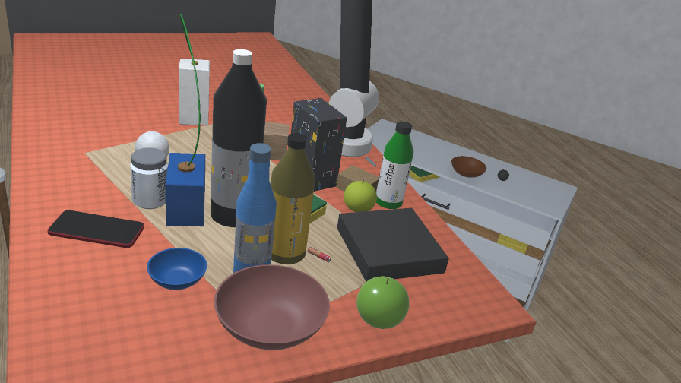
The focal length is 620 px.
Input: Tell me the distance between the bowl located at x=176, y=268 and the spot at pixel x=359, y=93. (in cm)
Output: roughly 57.1 centimeters
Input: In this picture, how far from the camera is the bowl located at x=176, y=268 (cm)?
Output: roughly 99.6 centimeters
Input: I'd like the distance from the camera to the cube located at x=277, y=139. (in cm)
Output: roughly 132.1 centimeters
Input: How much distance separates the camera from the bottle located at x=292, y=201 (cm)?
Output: roughly 98.2 centimeters
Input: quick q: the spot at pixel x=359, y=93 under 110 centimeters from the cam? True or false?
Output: false
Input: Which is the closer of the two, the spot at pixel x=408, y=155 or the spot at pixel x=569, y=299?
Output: the spot at pixel x=408, y=155
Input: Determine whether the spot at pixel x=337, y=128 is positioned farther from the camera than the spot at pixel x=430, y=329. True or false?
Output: true
